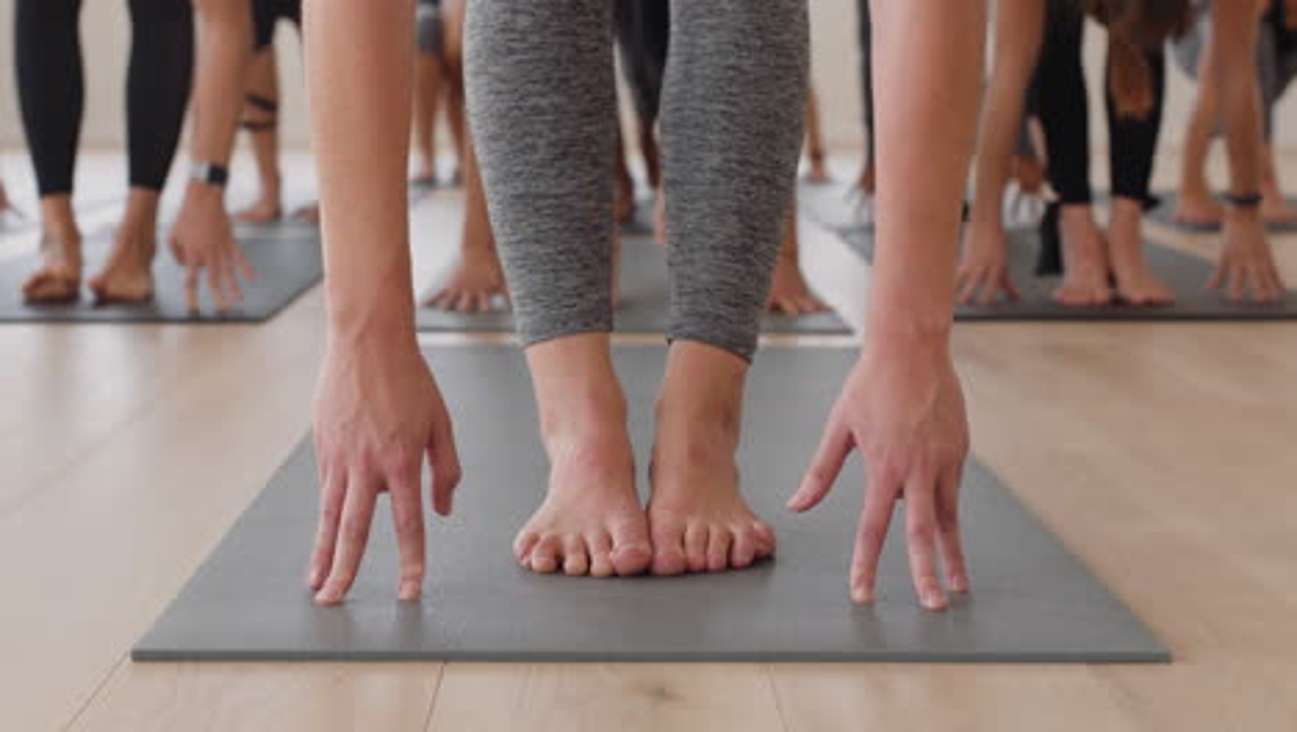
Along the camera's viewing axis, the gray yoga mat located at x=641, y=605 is 1.7 meters out.
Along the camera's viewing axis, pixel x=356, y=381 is 1.7 meters out.
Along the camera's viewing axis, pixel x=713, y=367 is 1.8 meters out.
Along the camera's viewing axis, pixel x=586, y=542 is 1.8 meters out.
